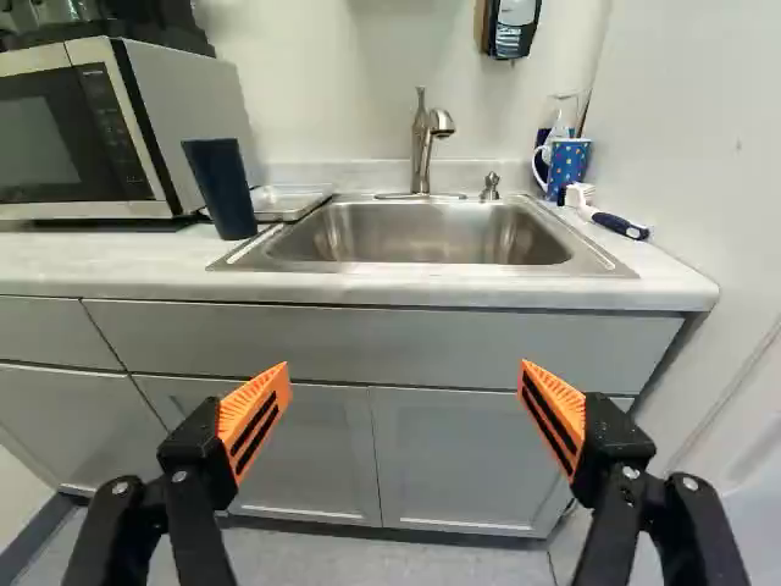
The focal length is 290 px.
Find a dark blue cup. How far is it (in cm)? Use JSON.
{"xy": [215, 159], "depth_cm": 48.2}
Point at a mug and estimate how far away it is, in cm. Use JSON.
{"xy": [570, 153], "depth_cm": 68.9}
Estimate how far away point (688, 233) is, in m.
0.426
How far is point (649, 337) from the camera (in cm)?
41.2
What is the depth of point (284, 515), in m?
0.784
